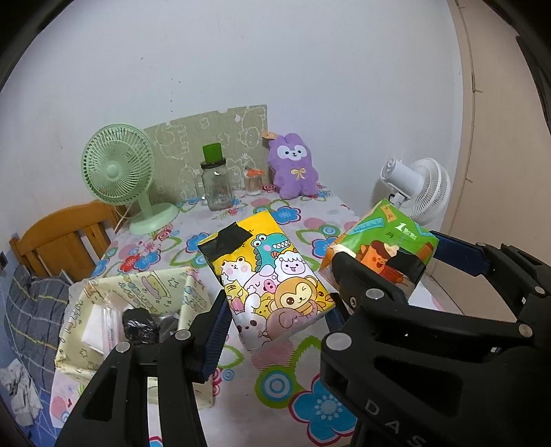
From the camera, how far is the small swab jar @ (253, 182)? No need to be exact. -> The depth is 64 cm.
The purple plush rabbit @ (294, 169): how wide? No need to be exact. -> Roughly 13 cm.
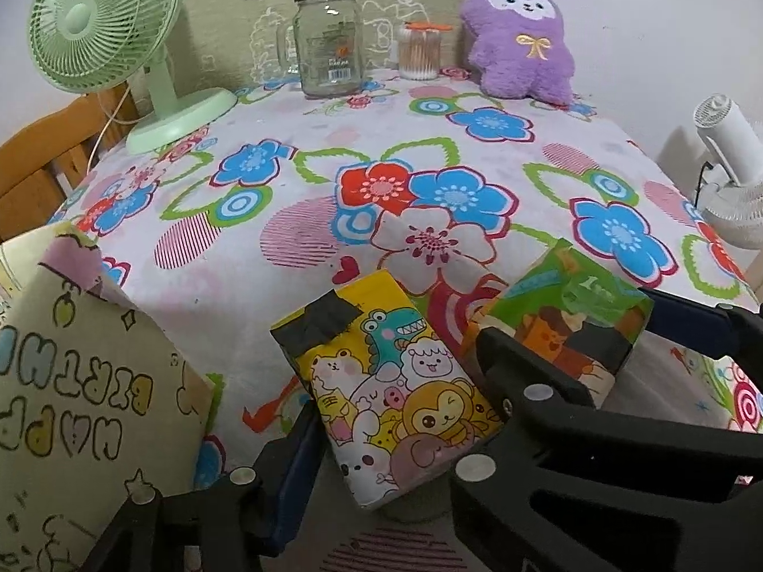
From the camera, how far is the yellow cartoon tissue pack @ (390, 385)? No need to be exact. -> The depth is 11 cm.
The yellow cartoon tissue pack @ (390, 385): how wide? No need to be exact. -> Roughly 4 cm.
